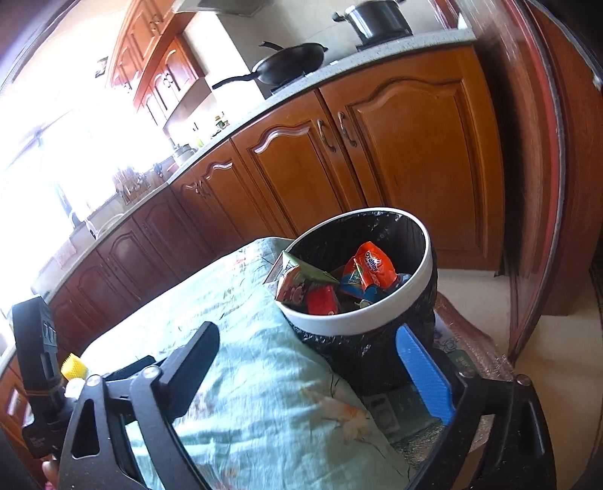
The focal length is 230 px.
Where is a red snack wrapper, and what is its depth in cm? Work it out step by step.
Location: (375, 267)
Endpoints: (359, 271), (390, 260)
Span in the image = √((390 - 359)² + (271 - 260)²) = 33 px
Actual span ≈ 3.5 cm
Depth = focal length · actual span / span in the image = 230 · 3.5 / 33 = 24.4 cm
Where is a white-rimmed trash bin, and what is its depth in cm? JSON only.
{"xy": [357, 342], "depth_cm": 20.6}
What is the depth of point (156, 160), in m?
1.627
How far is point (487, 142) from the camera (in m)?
0.386
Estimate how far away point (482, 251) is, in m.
0.591
